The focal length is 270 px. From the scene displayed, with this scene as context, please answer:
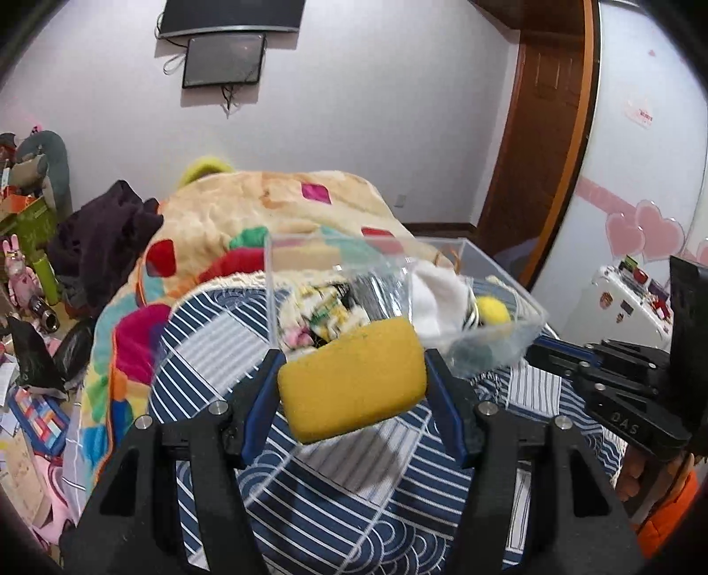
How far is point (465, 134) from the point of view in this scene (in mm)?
1731

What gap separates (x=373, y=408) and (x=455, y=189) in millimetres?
2259

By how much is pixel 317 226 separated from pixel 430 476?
1.635 feet

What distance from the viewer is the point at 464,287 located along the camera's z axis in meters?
0.215

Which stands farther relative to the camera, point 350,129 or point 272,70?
point 350,129

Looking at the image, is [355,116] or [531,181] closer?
[355,116]

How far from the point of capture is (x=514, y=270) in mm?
1577

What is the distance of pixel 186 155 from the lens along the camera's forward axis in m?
1.103

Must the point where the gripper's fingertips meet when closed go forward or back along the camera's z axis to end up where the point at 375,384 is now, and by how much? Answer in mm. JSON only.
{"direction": "back", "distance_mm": 32}

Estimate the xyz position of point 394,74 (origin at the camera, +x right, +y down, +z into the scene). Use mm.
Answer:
(244, -1282, 1271)

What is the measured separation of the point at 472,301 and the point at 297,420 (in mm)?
193

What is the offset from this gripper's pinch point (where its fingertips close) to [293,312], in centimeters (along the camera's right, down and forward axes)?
(-4.7, -1.4, 7.6)

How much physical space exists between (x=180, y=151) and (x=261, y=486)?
1507mm

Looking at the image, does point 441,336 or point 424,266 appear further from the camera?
point 424,266

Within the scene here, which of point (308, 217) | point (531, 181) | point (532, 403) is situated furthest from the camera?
point (531, 181)

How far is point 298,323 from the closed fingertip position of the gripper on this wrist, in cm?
8.4

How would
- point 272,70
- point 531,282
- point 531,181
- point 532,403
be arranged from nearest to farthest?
point 532,403 → point 272,70 → point 531,282 → point 531,181

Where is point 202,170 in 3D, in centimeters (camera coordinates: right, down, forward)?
(-79.3, -60.6, 117.0)

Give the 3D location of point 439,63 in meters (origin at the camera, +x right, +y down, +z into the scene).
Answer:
(0.565, -1.480, 1.296)

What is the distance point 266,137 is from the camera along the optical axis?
1.248m

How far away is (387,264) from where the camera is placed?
236 millimetres

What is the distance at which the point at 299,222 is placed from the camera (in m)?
0.577

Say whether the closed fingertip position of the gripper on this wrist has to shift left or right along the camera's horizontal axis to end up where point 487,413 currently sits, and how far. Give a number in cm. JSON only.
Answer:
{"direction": "right", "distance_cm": 4.3}

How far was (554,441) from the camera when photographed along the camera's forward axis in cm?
5.4

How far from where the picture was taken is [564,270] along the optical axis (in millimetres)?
1058

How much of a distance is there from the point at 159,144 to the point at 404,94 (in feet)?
4.750

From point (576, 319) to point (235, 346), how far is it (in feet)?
3.230
